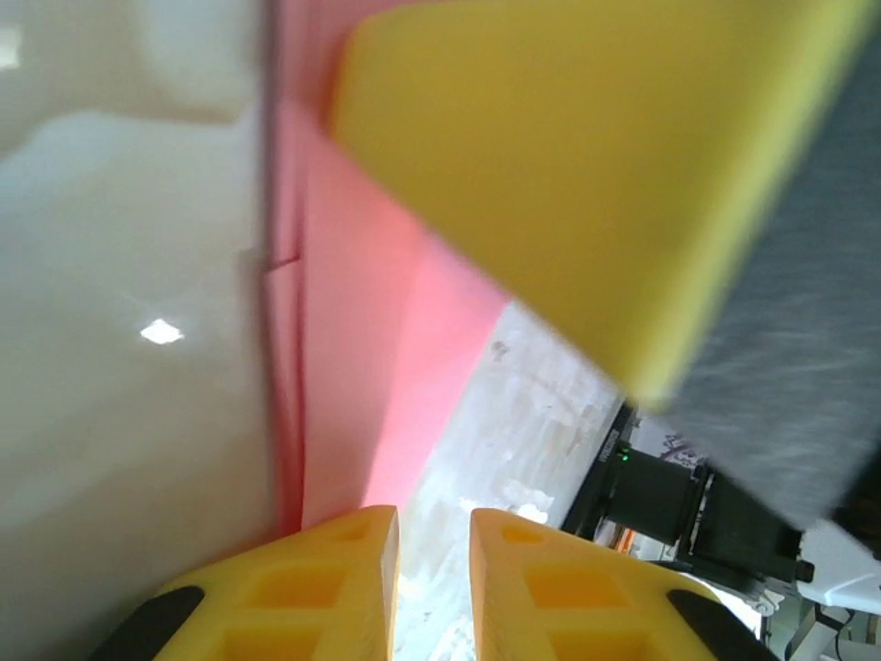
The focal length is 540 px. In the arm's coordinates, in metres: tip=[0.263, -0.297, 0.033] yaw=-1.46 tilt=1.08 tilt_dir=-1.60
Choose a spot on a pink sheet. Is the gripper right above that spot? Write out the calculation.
Pink sheet: pixel (380, 317)
Spot straight below the gripper: (353, 494)
Error right in the image ≈ 0.011 m
Error up in the image ≈ 0.033 m
Image right, in the arm's axes = (cos(yaw), sin(yaw)) = (cos(-1.46), sin(-1.46)) = (0.111, -0.994)
Image up, in the arm's axes = (-sin(yaw), cos(yaw)) = (0.994, 0.111)
Move = error right · image right + error up · image up = 0.011 · (0.111, -0.994) + 0.033 · (0.994, 0.111) = (0.034, -0.007) m
Goal = tip + move = (0.263, -0.297) + (0.034, -0.007) = (0.297, -0.304) m
Distance to move = √(0.034² + (-0.007)²) = 0.035 m
Lined up (within 0.02 m)? 0.035 ≥ 0.02, so no
